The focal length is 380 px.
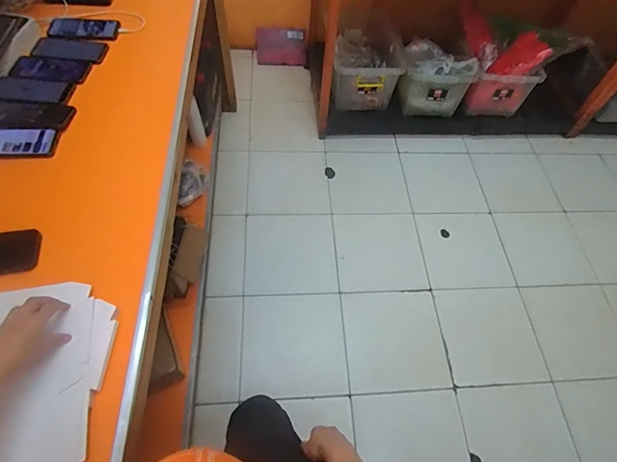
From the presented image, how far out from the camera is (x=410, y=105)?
6.855 ft

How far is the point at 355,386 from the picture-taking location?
1.474m

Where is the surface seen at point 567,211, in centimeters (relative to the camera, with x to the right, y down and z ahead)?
(139.1, -10.6, 199.0)

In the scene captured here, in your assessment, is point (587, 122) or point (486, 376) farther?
point (587, 122)

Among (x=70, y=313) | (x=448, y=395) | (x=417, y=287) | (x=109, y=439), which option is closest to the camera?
(x=109, y=439)

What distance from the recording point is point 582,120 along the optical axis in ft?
7.021

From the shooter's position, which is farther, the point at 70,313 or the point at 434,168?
the point at 434,168

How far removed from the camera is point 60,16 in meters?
1.094

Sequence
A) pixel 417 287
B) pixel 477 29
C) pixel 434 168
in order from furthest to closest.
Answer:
pixel 477 29 → pixel 434 168 → pixel 417 287

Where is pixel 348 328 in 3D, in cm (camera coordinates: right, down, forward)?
(16.9, 41.4, 160.3)

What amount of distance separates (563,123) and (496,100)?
0.579m

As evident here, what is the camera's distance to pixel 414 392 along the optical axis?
1473 millimetres

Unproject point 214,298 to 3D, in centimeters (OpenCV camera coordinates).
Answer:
(-38.2, 27.4, 156.4)

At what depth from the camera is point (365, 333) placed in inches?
63.07

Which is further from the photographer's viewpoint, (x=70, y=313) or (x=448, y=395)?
(x=448, y=395)

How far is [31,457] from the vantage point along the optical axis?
519 mm

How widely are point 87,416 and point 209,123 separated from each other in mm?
1445

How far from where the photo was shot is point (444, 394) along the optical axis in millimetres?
1463

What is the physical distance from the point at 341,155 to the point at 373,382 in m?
1.210

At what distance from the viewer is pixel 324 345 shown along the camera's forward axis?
157.4 cm

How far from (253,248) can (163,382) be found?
2.336 ft

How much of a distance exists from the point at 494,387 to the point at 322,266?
856 mm

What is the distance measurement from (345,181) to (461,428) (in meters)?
1.237
